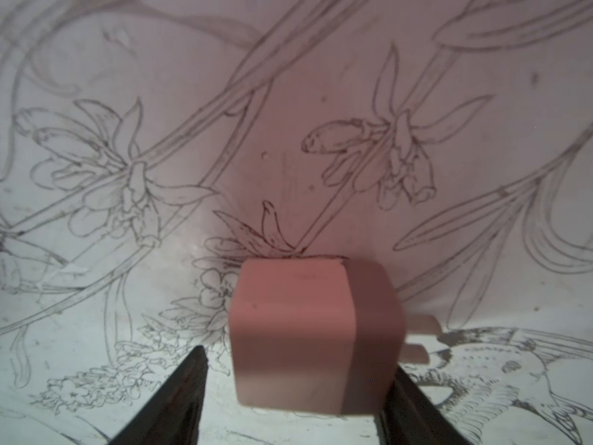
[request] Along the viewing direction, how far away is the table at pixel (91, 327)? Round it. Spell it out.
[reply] ten centimetres
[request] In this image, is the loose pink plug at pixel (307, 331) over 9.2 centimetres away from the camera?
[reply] nope
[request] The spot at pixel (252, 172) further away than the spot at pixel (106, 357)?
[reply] nope
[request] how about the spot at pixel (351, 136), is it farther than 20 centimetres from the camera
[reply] nope
